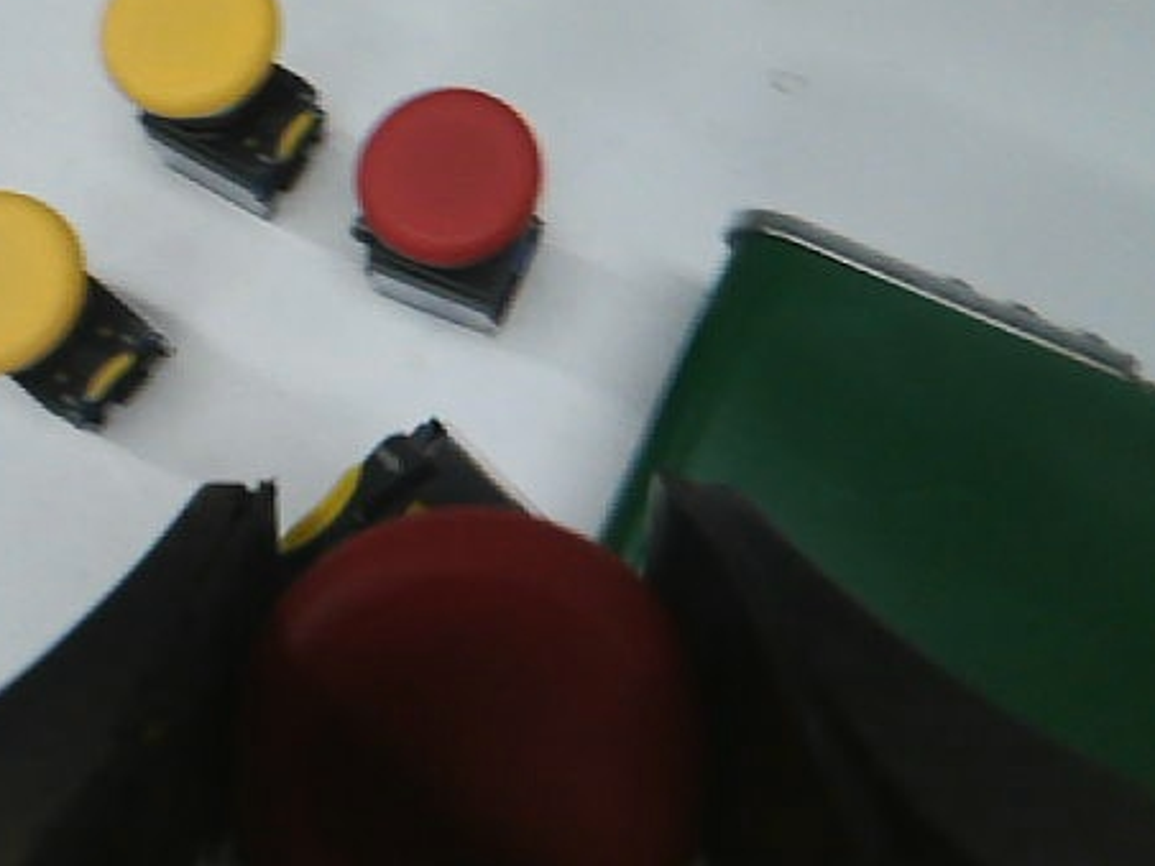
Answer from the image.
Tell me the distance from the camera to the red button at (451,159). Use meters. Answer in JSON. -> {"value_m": 0.253}
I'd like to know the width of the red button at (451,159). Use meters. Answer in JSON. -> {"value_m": 0.037}
